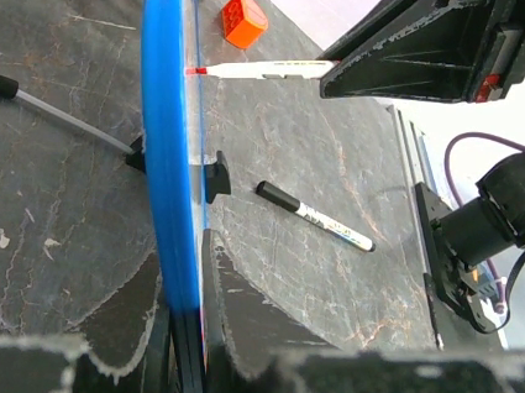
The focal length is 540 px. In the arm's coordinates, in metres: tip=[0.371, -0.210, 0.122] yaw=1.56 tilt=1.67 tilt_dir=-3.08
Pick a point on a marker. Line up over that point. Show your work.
Marker: at (271, 193)
Spot straight below the gripper: (28, 390)
Offset right in the image ~ 0.155 m
Offset up in the image ~ 0.199 m
Image right, in the arm's axes = (cos(yaw), sin(yaw)) = (cos(1.56), sin(1.56)) = (0.011, 1.000)
Image up, in the arm's axes = (-sin(yaw), cos(yaw)) = (-1.000, 0.011)
Move = offset right * image right + offset up * image up = 0.155 * (0.011, 1.000) + 0.199 * (-1.000, 0.011) = (-0.197, 0.157) m
New position = tip + move = (0.371, -0.210) + (-0.197, 0.157) = (0.174, -0.053) m
Distance to move = sqrt((-0.197)**2 + 0.157**2) = 0.252 m
Lined up before moving (within 0.02 m)? 0.252 >= 0.02, so no
